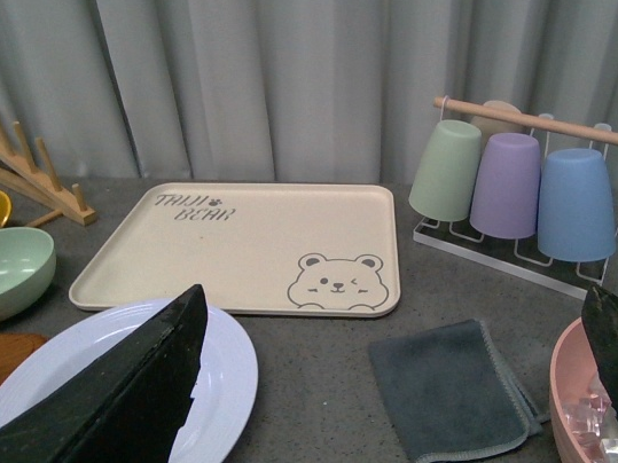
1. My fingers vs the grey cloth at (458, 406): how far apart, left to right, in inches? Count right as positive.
+3.4
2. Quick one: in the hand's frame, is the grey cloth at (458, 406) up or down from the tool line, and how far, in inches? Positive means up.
-11.2
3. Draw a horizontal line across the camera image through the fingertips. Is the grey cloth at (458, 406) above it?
no
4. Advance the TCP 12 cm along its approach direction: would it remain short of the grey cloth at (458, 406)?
yes
